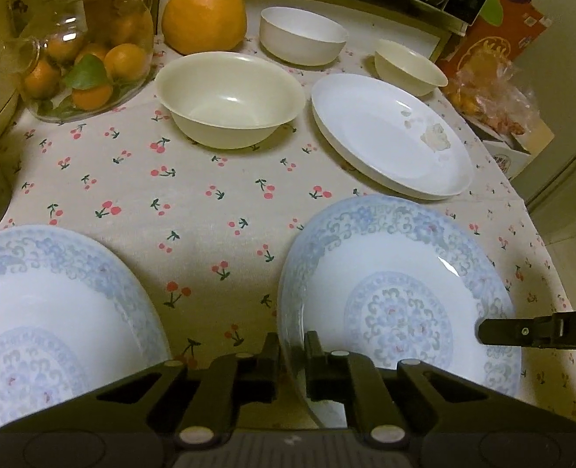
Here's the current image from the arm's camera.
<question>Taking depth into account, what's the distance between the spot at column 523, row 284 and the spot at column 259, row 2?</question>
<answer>around 0.453m</answer>
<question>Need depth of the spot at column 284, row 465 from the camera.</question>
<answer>around 0.047m</answer>
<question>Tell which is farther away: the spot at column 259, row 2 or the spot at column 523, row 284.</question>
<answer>the spot at column 259, row 2</answer>
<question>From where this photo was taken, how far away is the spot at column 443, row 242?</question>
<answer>around 0.221m</answer>
